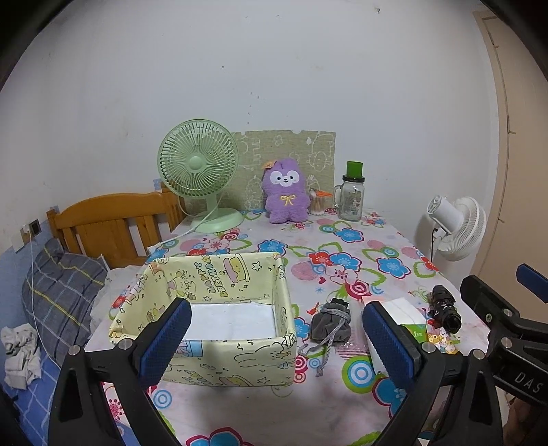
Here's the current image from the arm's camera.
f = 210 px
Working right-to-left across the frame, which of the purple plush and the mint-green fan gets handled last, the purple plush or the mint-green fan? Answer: the mint-green fan
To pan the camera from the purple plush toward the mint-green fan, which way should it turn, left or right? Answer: left
